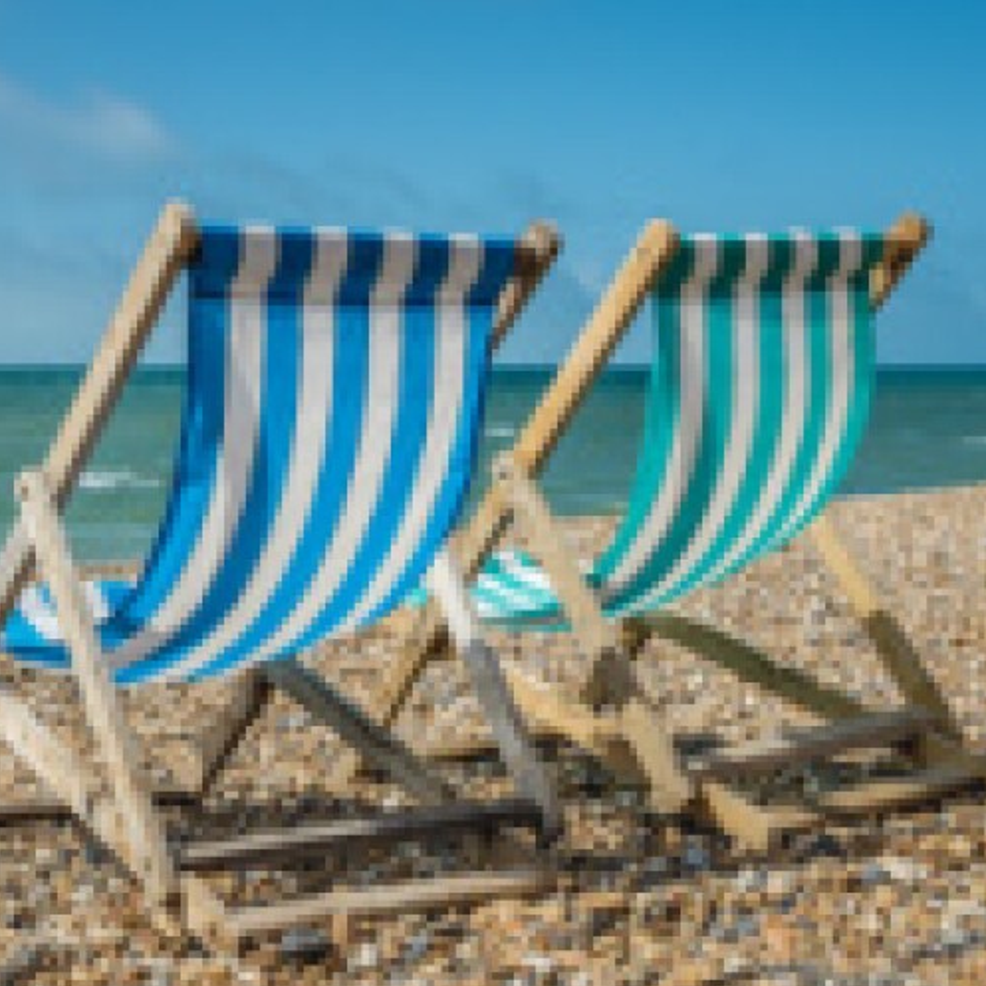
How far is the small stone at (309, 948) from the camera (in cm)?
331.8
